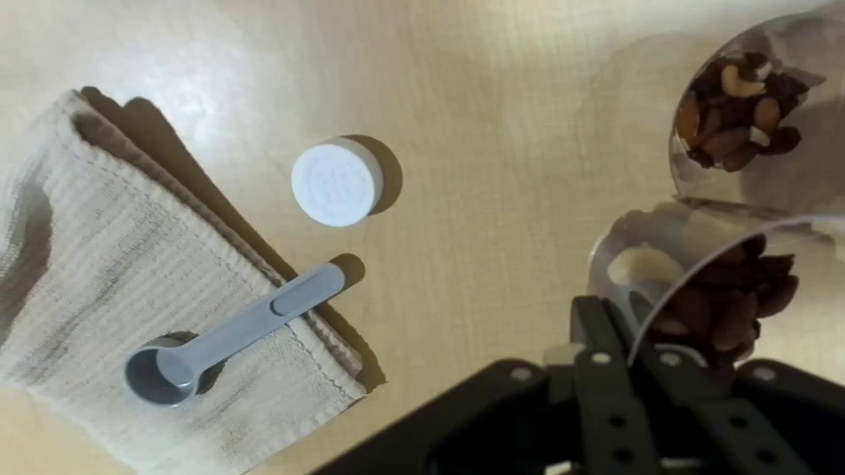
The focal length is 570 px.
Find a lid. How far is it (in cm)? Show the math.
Position in the image: (333, 185)
Opposite edges: (297, 203), (379, 162)
Apparent span = sqrt((379 - 297)**2 + (203 - 162)**2) = 92 px
True span ~ 4.8 cm
Distance = focal length * true span / apparent span = 570 * 4.8 / 92 = 29.7 cm
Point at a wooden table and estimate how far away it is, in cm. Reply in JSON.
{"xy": [468, 196], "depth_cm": 31.0}
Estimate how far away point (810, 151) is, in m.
0.29
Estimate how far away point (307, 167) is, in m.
0.29
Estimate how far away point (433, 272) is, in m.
0.33
